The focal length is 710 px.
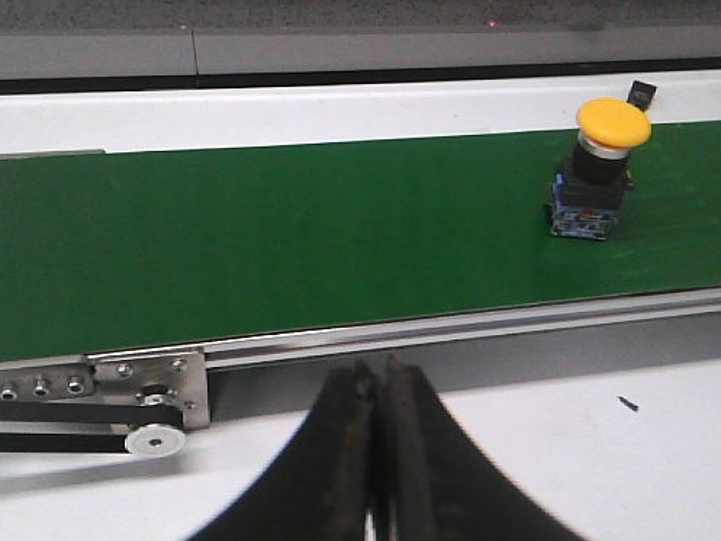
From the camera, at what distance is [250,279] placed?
0.371 m

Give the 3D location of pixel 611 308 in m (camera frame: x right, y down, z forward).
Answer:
(0.134, 0.020, 0.380)

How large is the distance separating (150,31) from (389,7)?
19.2 cm

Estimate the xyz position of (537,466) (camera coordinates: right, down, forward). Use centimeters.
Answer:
(9.5, 10.5, 38.5)

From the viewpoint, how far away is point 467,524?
0.072 m

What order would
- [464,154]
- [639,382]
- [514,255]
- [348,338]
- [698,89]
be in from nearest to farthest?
[348,338] < [514,255] < [639,382] < [464,154] < [698,89]

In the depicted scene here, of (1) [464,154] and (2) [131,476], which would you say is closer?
(2) [131,476]

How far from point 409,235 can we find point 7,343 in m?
0.208

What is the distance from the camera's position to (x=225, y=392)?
404 mm

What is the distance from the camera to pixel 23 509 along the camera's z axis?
1.148 ft

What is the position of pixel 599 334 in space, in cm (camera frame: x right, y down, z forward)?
(15.2, 4.0, 45.0)

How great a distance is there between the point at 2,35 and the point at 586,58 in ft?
1.647

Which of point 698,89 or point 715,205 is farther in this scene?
point 698,89

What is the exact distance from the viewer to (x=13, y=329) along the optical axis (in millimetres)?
339

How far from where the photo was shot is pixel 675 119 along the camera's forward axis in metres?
0.623

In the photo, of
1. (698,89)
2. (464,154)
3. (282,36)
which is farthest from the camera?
(698,89)

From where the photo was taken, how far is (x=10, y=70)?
575 mm

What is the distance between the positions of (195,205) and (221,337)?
0.316 ft

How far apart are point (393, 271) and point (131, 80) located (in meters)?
0.343

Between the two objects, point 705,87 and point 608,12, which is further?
point 705,87

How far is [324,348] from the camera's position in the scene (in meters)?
0.361

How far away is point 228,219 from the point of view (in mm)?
400

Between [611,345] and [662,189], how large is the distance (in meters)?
0.103
